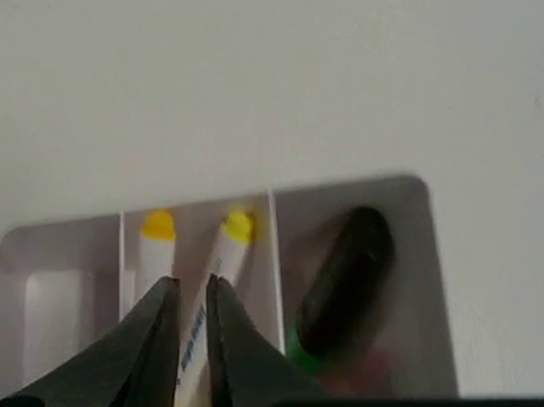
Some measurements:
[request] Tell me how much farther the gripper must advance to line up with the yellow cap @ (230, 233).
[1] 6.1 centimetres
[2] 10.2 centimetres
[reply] [1] 6.1 centimetres
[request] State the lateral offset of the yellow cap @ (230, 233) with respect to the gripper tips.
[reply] 1.0 centimetres to the right
